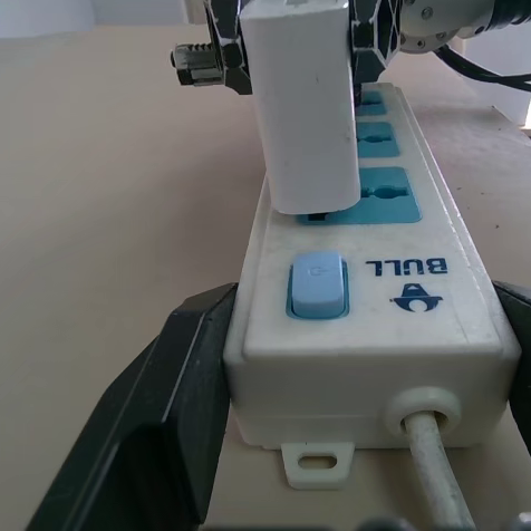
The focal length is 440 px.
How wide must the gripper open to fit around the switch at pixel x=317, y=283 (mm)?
12 mm
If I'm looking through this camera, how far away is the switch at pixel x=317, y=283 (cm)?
9 cm
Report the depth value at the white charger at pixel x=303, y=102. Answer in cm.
9 cm
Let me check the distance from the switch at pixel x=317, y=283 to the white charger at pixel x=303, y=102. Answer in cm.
4 cm
